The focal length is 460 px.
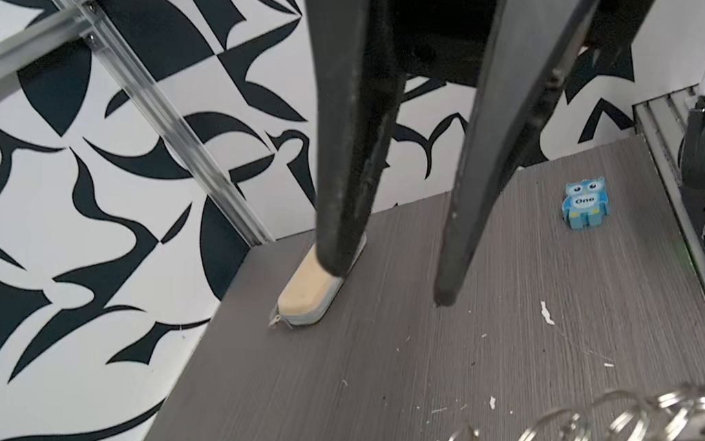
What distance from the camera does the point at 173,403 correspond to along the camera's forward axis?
0.697m

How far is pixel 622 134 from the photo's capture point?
2.231 ft

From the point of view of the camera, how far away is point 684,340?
36.2cm

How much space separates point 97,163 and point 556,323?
69.2 centimetres

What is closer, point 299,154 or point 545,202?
point 545,202

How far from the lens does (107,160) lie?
798 mm

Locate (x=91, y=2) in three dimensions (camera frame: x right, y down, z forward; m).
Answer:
(-0.371, -0.294, 0.803)

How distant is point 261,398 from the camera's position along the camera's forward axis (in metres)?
0.604

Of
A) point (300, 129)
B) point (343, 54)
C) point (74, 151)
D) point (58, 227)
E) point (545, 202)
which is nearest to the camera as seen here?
point (343, 54)

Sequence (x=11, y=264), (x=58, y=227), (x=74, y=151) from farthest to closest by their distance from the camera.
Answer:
1. (x=74, y=151)
2. (x=58, y=227)
3. (x=11, y=264)

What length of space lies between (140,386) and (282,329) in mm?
224

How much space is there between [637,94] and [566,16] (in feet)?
2.261

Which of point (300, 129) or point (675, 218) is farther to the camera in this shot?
point (300, 129)

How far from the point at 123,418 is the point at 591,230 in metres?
0.678

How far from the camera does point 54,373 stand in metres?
0.646

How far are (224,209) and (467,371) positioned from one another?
2.076 ft

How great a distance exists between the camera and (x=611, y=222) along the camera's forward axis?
510 mm

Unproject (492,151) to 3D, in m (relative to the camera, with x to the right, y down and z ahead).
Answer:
(0.029, -0.013, 0.092)

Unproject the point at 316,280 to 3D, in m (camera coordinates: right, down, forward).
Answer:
(-0.044, 0.081, 0.664)

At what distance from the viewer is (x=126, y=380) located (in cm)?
71.3

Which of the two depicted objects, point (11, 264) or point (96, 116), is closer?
point (11, 264)

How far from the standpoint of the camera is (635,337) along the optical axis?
0.388m
